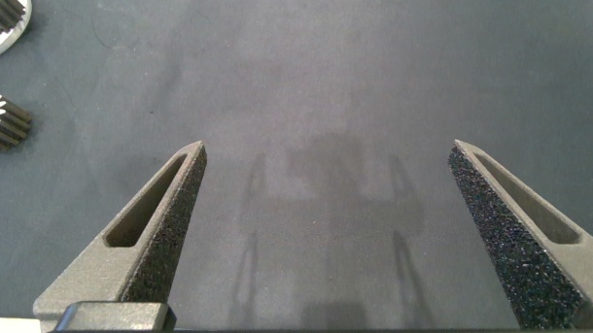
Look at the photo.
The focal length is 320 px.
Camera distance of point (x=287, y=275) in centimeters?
21.3

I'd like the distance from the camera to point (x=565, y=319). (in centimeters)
6.8

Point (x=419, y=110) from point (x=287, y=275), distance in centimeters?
16.5

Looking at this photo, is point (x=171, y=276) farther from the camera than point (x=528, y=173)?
no

